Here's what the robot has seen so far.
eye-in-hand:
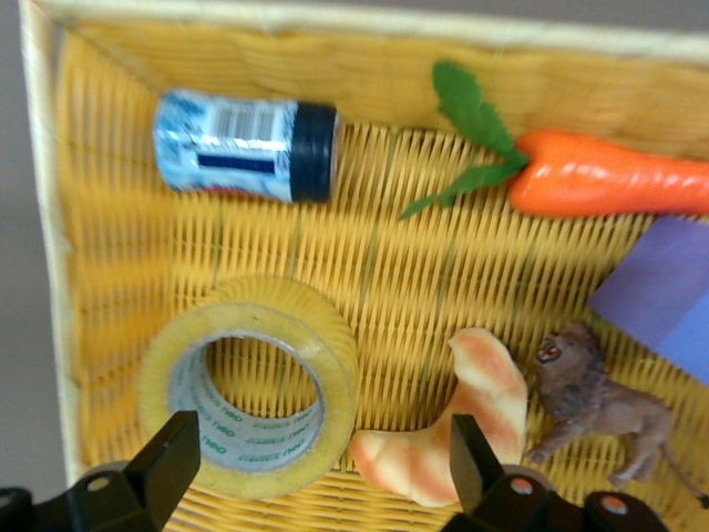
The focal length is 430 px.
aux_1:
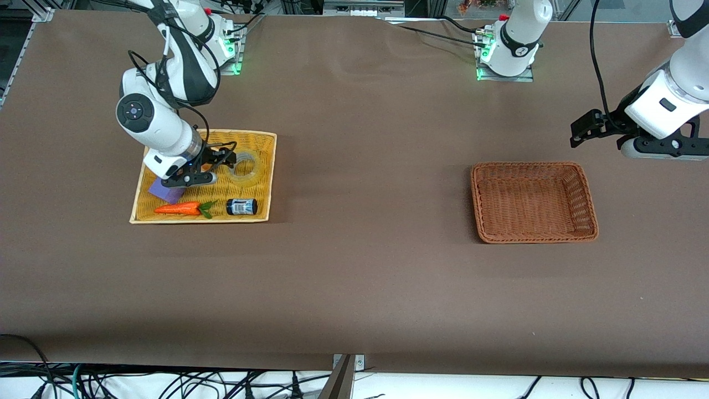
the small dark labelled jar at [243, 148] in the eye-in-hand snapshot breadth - 0.04 metres
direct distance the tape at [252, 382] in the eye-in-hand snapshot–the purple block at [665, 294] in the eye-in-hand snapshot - 0.23 metres
